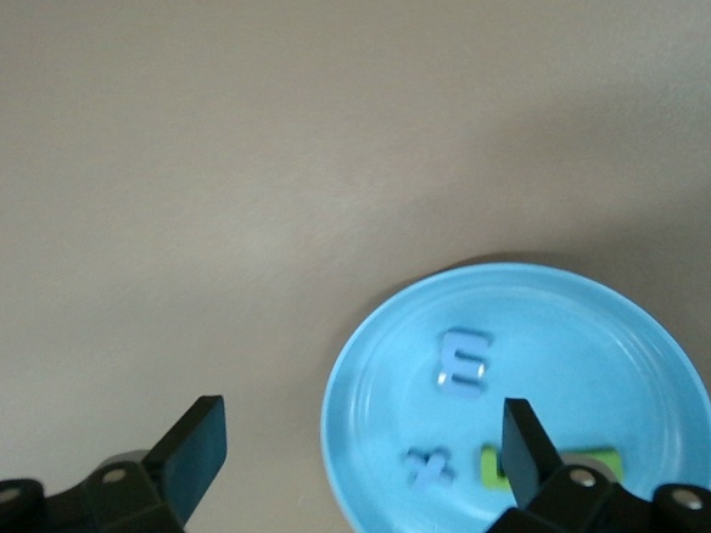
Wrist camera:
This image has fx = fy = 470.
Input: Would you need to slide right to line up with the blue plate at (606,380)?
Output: Yes.
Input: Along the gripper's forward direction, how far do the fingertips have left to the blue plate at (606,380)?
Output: 0.082 m.
